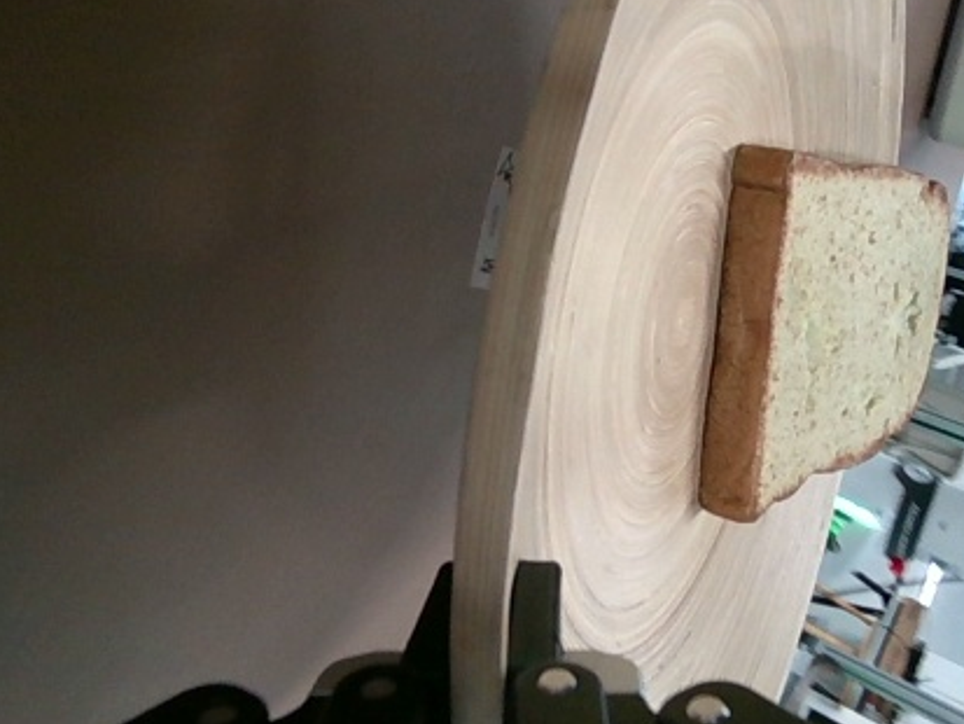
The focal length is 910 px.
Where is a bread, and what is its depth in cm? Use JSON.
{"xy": [839, 318], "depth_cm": 28.2}
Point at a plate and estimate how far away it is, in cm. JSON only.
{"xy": [664, 309], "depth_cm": 22.9}
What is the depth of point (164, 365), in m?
0.238
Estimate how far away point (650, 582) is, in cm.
23.9
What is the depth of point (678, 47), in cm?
20.8
